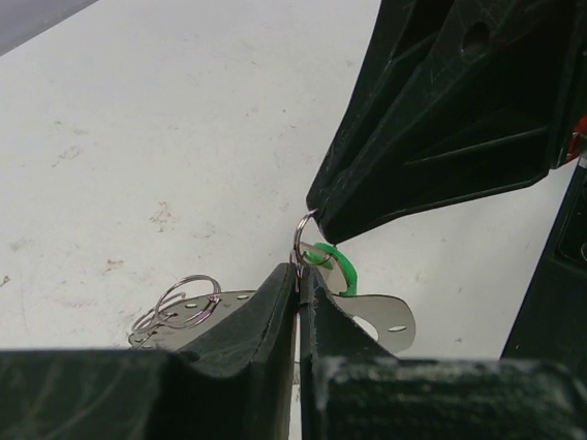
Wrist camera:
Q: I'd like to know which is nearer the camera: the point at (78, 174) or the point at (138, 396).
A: The point at (138, 396)
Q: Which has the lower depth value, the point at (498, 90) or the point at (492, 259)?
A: The point at (498, 90)
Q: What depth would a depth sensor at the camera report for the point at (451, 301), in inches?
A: 16.5in
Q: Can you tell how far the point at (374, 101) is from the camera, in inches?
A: 5.5in
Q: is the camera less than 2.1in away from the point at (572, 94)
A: No
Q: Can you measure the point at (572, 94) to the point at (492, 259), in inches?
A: 14.0in
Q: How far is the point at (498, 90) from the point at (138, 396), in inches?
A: 5.1in
